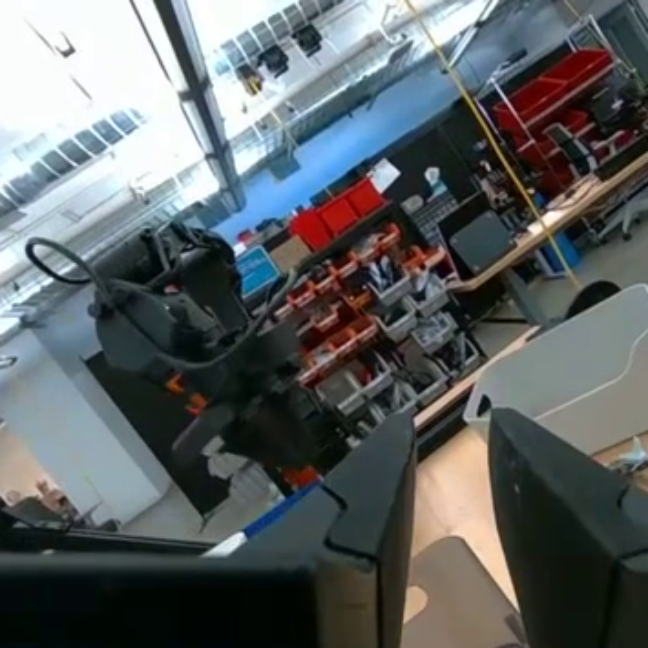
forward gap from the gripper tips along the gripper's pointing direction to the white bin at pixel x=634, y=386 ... 34.2 centimetres
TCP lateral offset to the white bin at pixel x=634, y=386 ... Right 18.8 centimetres
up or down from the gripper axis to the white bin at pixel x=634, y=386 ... Down
